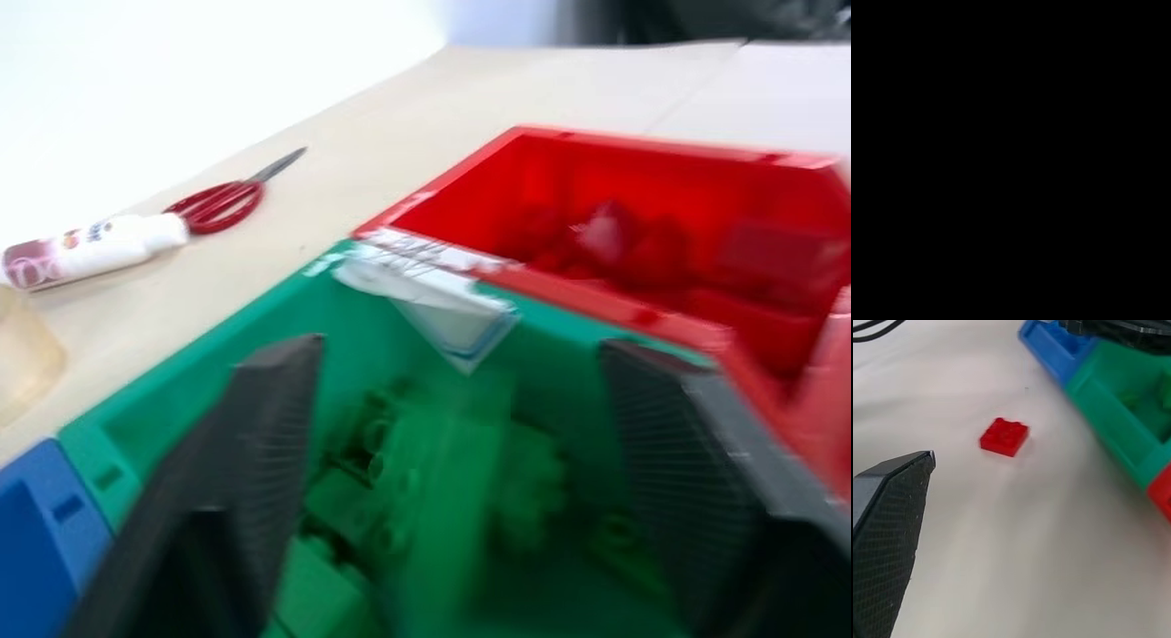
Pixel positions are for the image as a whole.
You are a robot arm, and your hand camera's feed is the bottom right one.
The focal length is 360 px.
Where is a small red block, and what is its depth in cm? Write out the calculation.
Pixel: (1006, 436)
Edge pixels: (986, 431), (1025, 443)
Span in pixels = √((1025 - 986)² + (443 - 431)²) = 41 px
Actual span ≈ 3.4 cm
Depth = focal length × actual span / span in pixels = 360 × 3.4 / 41 = 29.9 cm
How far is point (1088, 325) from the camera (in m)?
0.218
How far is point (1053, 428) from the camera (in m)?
0.314
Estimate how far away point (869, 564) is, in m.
0.064
